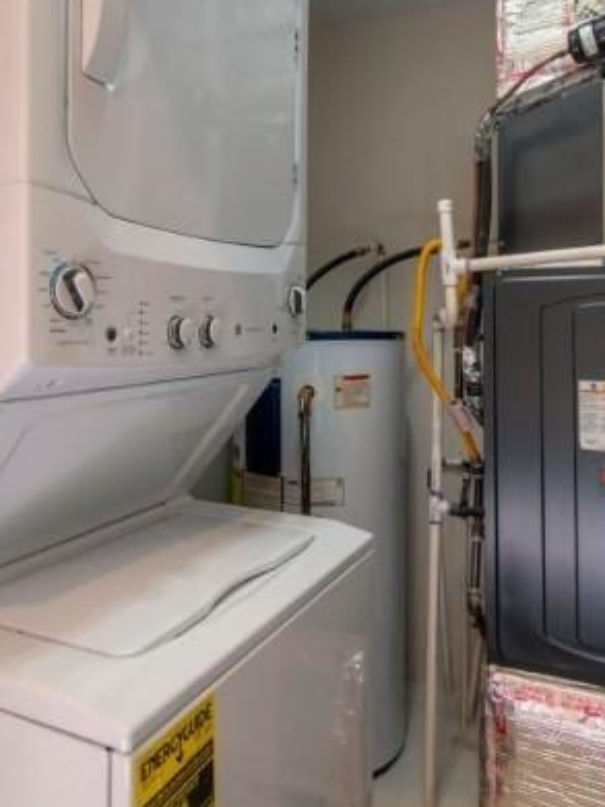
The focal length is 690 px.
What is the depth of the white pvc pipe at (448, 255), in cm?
192.4
